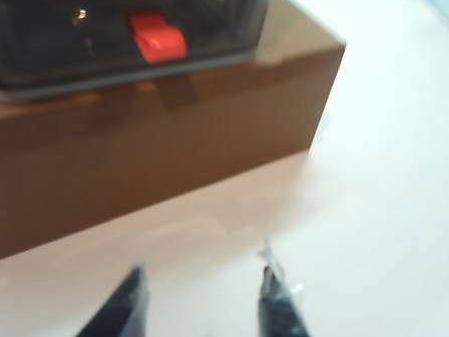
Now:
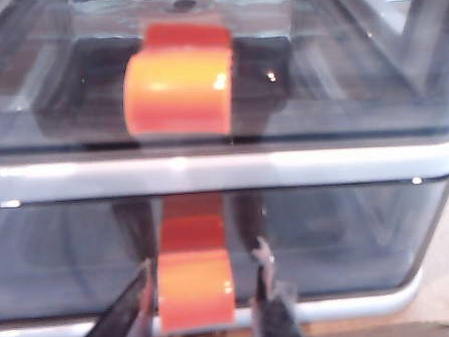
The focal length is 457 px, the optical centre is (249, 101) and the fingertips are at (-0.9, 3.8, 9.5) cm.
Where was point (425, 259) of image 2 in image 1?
[261, 33]
